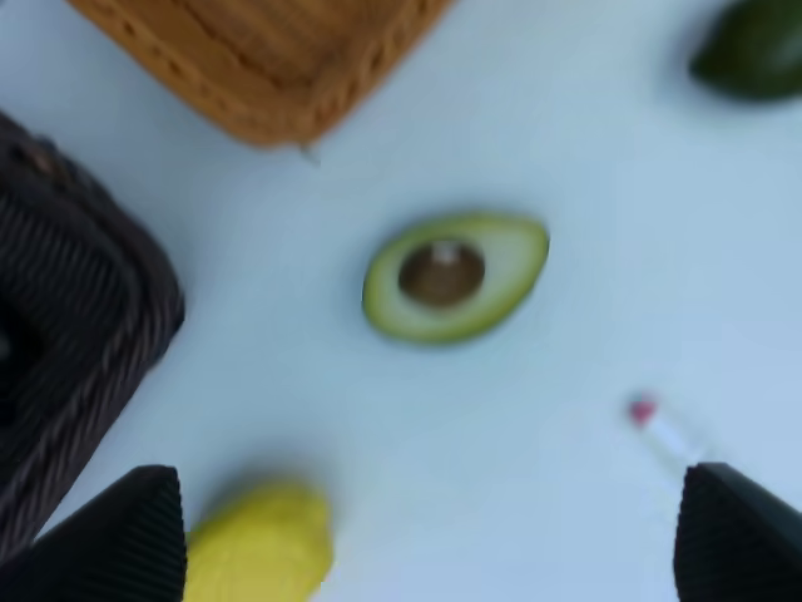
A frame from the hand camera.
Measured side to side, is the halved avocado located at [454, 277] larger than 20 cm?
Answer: No
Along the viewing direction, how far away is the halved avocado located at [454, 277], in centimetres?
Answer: 33.8 cm
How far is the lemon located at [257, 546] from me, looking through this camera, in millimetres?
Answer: 334 mm
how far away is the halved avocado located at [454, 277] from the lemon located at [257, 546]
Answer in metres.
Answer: 0.146 m
